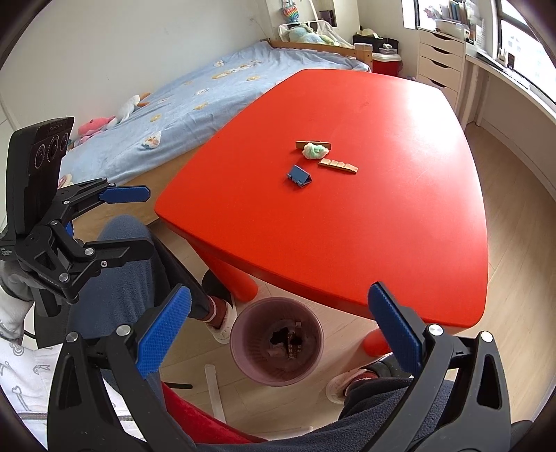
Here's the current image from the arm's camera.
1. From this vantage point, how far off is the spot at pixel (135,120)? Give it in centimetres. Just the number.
100.0
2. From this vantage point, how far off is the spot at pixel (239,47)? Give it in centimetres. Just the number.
131.5
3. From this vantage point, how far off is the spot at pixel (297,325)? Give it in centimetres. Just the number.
58.6
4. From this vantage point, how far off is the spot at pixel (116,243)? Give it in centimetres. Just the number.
11.6
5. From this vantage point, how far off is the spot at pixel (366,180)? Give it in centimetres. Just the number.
27.5
